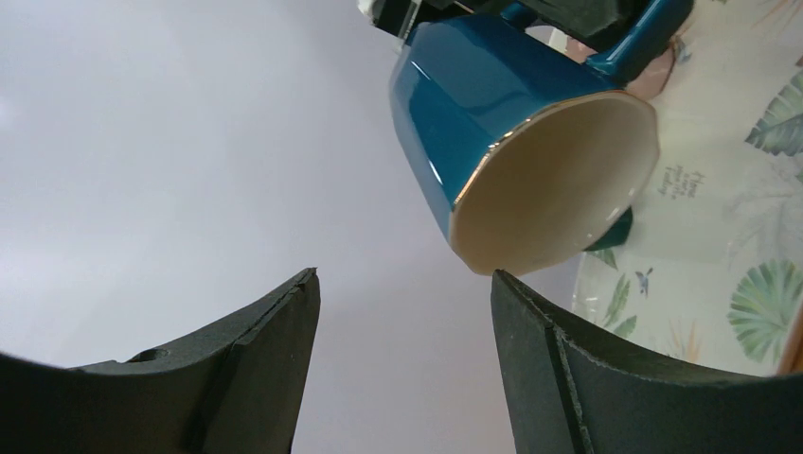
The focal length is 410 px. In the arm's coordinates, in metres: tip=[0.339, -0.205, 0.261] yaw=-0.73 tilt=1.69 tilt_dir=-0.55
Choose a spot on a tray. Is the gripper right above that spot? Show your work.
Tray: at (720, 236)
Where the gripper would land: right of the image
Offset right in the image: about 0.124 m (as if seen from straight overhead; perspective puts the point's pixel left of the landing spot)
Offset up in the image: about 0.138 m
Image right, in the arm's axes = (cos(yaw), sin(yaw)) = (cos(-0.73), sin(-0.73)) = (0.745, -0.667)
Image up, in the arm's axes = (-sin(yaw), cos(yaw)) = (0.667, 0.745)
Move = offset right * image right + offset up * image up = 0.124 * (0.745, -0.667) + 0.138 * (0.667, 0.745) = (0.184, 0.020) m
Target = tip + move = (0.339, -0.205) + (0.184, 0.020) = (0.523, -0.185) m
Distance to move = sqrt(0.184^2 + 0.020^2) = 0.185 m
Lined up (within 0.02 m)? 0.185 >= 0.02, so no
